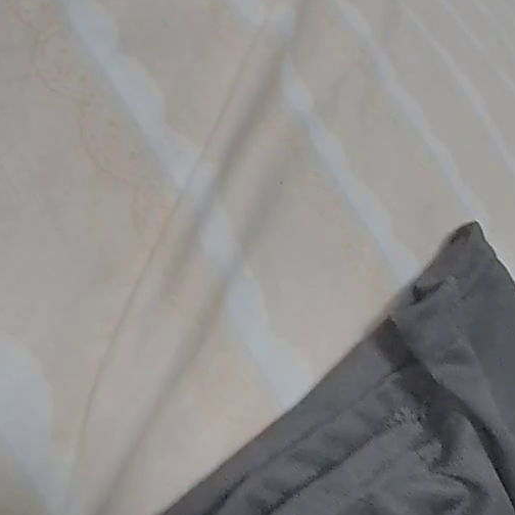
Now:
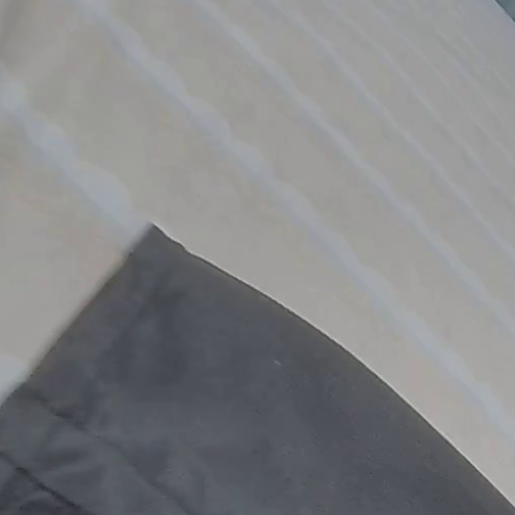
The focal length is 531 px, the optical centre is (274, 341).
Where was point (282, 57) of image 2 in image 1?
[496, 116]
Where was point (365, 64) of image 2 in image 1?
out of view
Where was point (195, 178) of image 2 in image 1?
[439, 218]
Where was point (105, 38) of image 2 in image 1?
[369, 61]
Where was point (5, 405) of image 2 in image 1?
[291, 399]
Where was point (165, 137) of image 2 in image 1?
[416, 172]
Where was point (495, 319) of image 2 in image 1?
out of view
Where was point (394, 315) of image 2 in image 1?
out of view
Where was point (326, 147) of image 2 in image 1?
out of view
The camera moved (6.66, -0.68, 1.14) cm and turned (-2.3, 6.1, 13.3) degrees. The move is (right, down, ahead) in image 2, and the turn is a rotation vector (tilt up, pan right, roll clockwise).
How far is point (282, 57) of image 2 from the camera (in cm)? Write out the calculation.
Match in image 1: (496, 116)
Lens distortion: too large to triangulate
Estimated depth ~ 30.6 cm
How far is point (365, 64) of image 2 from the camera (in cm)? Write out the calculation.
Match in image 1: out of view, so can't triangulate
Estimated depth ~ 37.2 cm
